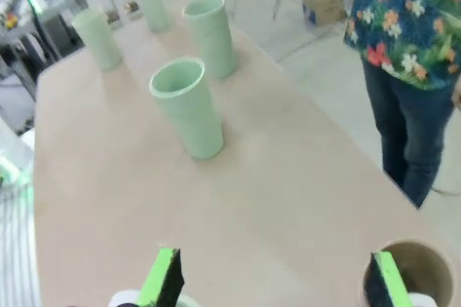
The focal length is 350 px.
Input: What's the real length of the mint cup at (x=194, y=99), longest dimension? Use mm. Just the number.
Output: 172
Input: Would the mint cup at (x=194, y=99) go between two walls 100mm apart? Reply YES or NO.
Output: YES.
